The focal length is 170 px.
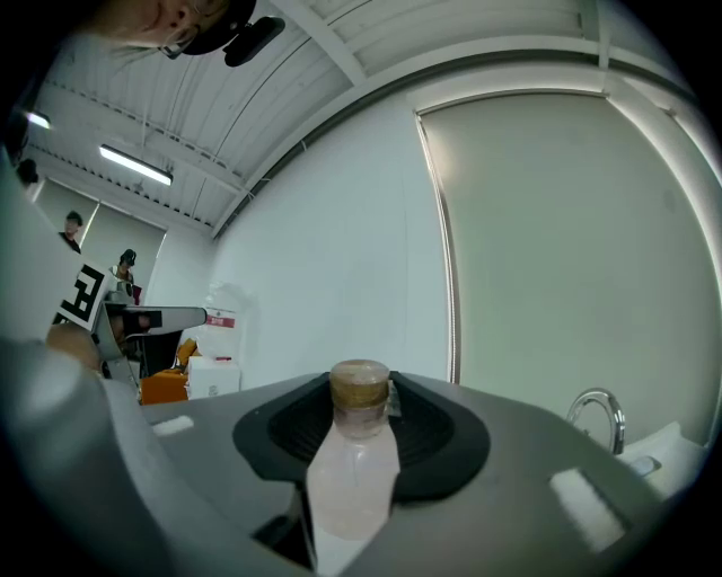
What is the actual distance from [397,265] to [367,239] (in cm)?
16.2

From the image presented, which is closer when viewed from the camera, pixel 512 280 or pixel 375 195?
pixel 512 280

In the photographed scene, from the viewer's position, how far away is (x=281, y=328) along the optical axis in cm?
72.6

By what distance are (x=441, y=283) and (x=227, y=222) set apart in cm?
369.0

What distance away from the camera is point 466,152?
0.603 m

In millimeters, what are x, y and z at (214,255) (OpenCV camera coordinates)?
(-2960, -667, 2768)

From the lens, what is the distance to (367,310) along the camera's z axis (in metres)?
0.502

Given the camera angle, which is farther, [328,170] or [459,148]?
[328,170]

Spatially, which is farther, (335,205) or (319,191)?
(319,191)

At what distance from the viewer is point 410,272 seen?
0.457 metres

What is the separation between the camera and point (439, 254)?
42.3 cm

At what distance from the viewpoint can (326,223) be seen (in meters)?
0.738

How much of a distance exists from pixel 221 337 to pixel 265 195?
1.511 meters

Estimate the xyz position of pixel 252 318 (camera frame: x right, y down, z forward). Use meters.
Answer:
(-0.676, 0.184, 0.933)

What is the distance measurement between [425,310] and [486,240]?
356mm

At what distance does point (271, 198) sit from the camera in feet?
4.577

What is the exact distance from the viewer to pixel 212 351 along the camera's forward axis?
0.787 m

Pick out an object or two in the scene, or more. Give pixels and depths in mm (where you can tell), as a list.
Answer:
- brown cap (359,385): 93 mm
- small pale translucent bottle (352,479)
